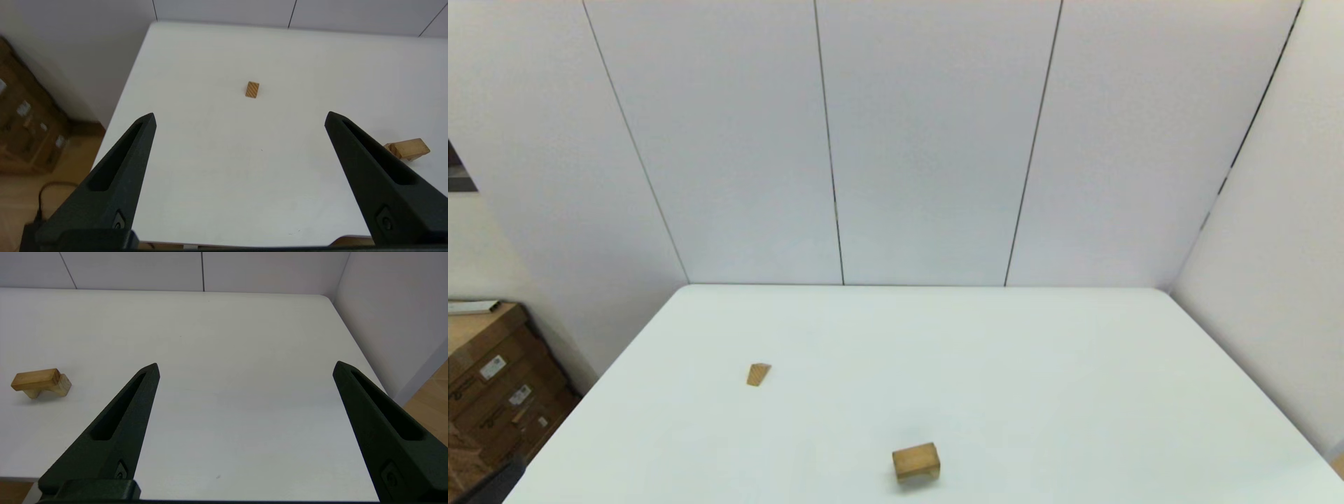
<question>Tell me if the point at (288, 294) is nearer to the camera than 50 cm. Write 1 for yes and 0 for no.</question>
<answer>0</answer>
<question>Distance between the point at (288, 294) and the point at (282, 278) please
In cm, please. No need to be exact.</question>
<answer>Close to 5 cm.</answer>
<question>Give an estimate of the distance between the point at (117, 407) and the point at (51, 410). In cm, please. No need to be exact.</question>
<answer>Around 35 cm, point to point.</answer>
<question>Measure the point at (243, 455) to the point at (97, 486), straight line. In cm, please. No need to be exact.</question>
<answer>Around 25 cm.</answer>
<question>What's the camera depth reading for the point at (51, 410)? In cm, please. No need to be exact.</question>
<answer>The depth is 35 cm.</answer>
